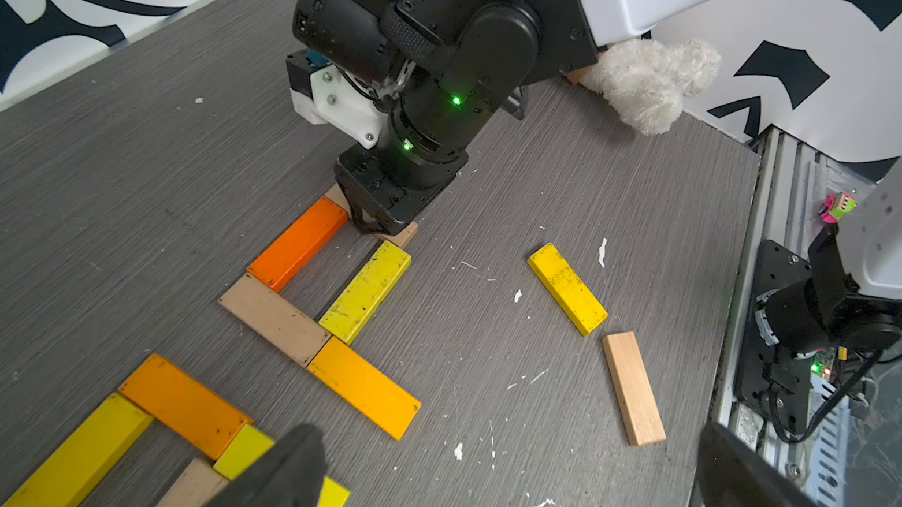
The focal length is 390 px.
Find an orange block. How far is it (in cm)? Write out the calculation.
Location: (161, 388)
Endpoints: (136, 370), (232, 439)
Size in pixels = sqrt((232 - 136)^2 + (439 - 370)^2) = 118 px
True size ≈ 8.6 cm
Distance from the camera = focal length * true size / size in pixels = 390 * 8.6 / 118 = 28.4 cm
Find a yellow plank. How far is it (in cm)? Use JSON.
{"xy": [573, 296], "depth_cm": 38.4}
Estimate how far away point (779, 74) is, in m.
0.555
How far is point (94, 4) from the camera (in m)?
0.418
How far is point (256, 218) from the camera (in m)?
0.369
